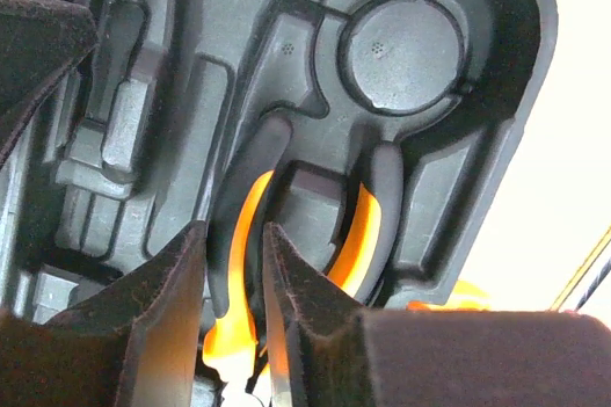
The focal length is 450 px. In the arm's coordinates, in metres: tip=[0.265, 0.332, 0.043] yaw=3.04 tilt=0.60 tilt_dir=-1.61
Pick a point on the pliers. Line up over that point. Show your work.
Pliers: at (230, 343)
Going straight down, the gripper lands at: (234, 234)
Offset right in the picture ≈ -0.002 m
Offset up in the picture ≈ -0.039 m
Picture right, in the arm's axes = (cos(yaw), sin(yaw)) = (cos(3.04), sin(3.04)) = (-0.995, 0.101)
Picture up, in the arm's axes = (-sin(yaw), cos(yaw)) = (-0.101, -0.995)
Move = offset right × picture right + offset up × picture up = -0.002 × (-0.995, 0.101) + (-0.039) × (-0.101, -0.995) = (0.006, 0.039) m
New position = tip + move = (0.265, 0.332) + (0.006, 0.039) = (0.271, 0.371) m
Distance to move = √(0.006² + 0.039²) = 0.039 m
Lined up before moving (within 0.02 m)? 0.039 ≥ 0.02, so no
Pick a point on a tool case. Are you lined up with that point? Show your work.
Tool case: at (377, 21)
Going straight down, the gripper lands at: (234, 234)
Offset right in the picture ≈ 0.042 m
Offset up in the picture ≈ 0.067 m
Picture right, in the arm's axes = (cos(yaw), sin(yaw)) = (cos(3.04), sin(3.04)) = (-0.995, 0.101)
Picture up, in the arm's axes = (-sin(yaw), cos(yaw)) = (-0.101, -0.995)
Move = offset right × picture right + offset up × picture up = 0.042 × (-0.995, 0.101) + 0.067 × (-0.101, -0.995) = (-0.049, -0.062) m
New position = tip + move = (0.265, 0.332) + (-0.049, -0.062) = (0.216, 0.270) m
Distance to move = √((-0.049)² + (-0.062)²) = 0.079 m
Lined up (within 0.02 m)? 0.079 ≥ 0.02, so no
